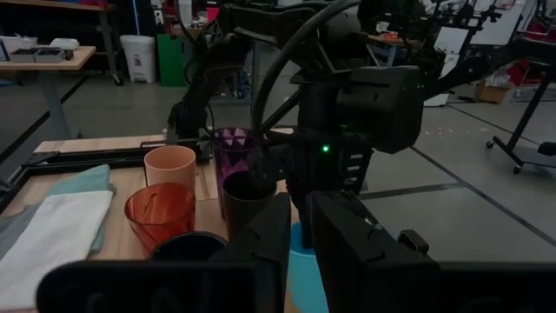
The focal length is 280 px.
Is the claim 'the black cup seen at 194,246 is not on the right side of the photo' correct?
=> Yes.
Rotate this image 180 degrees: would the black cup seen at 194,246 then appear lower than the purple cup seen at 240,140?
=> No.
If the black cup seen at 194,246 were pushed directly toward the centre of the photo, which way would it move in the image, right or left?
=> Right.
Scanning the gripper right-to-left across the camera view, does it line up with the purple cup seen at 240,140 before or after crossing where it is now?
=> After.
